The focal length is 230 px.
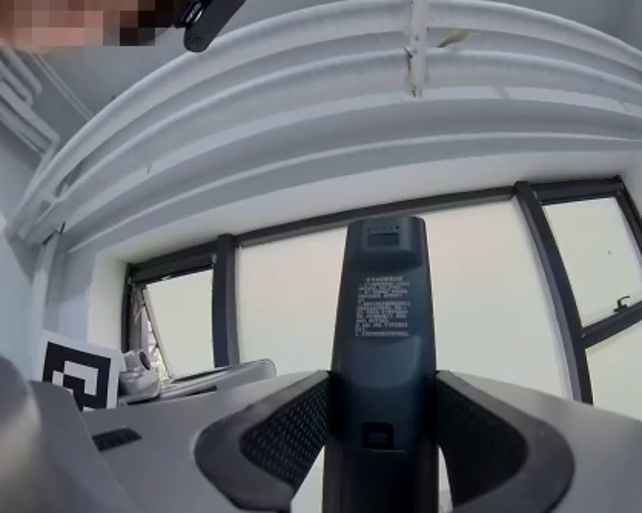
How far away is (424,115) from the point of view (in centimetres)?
86.5

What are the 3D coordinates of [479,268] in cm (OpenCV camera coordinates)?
(75.9, 5.6, 94.0)

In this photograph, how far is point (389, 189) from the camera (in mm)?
1007

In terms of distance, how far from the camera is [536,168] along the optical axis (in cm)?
78.2

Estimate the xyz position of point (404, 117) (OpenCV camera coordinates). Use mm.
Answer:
(339, -621, 884)

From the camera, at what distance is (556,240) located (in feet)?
2.63

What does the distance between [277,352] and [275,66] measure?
3.886 feet

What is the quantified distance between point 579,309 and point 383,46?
1.47 meters

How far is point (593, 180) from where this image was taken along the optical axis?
2.492 ft

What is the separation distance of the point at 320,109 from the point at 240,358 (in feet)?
3.95

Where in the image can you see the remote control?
(381, 329)

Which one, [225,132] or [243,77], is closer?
[243,77]

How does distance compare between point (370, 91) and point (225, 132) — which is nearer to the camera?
point (370, 91)

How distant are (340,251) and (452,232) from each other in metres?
0.59

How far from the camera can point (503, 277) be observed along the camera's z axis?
2.915 ft

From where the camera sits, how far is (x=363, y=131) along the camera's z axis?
953mm

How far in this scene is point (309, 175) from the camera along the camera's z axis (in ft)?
3.17
